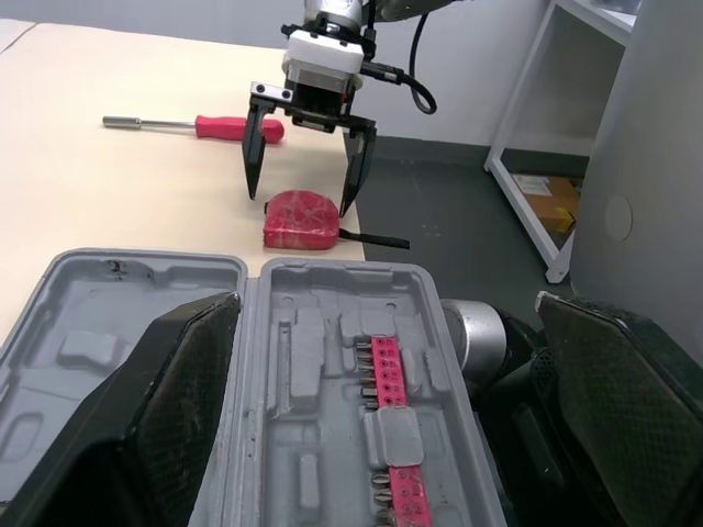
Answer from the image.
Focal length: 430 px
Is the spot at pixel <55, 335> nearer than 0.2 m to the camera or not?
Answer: No
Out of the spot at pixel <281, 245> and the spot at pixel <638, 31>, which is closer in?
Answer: The spot at pixel <638, 31>
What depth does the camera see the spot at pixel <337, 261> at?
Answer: 0.299 m
